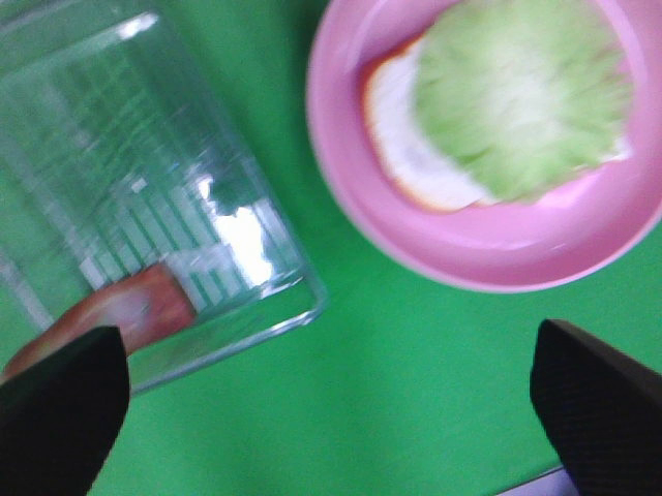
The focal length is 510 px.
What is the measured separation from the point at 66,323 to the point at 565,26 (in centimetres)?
29.8

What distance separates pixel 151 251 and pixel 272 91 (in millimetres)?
115

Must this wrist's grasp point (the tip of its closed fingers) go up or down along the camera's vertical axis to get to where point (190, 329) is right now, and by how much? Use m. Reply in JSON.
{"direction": "down", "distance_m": 0.031}

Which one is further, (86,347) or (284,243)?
(284,243)

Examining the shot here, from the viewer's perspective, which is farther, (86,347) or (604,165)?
(604,165)

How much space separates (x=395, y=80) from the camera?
26.3cm

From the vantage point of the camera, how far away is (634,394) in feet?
0.283

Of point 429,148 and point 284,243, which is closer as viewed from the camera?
point 429,148

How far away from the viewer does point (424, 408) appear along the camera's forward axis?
332mm

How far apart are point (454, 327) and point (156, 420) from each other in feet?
0.638

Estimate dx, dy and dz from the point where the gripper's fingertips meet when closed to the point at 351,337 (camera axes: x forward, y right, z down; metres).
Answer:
(0.197, 0.014, 0.038)

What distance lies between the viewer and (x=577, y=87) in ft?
0.887

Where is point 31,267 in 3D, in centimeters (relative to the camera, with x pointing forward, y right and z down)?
(29.3, -16.9, 2.4)

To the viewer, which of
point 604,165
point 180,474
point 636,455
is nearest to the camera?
point 636,455

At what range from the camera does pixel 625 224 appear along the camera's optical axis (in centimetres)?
29.4

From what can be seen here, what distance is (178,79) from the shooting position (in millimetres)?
278

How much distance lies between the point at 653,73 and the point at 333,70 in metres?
0.179

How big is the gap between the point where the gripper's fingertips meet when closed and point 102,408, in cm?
4.9

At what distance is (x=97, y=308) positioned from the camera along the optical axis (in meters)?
0.287

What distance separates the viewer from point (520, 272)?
0.295 m

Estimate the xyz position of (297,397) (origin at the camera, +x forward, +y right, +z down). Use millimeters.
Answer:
(324, -20, 109)

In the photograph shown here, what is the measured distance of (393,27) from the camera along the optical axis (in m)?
0.273

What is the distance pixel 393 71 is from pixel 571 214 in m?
0.139

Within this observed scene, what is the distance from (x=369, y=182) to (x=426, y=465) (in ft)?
0.646

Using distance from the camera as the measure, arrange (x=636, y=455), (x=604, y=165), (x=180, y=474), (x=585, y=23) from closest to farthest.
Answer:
1. (x=636, y=455)
2. (x=585, y=23)
3. (x=604, y=165)
4. (x=180, y=474)

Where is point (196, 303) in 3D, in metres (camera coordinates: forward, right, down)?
(0.304, -0.079, 0.046)

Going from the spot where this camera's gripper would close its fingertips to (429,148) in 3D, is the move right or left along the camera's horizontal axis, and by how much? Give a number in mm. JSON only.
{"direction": "right", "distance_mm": 54}
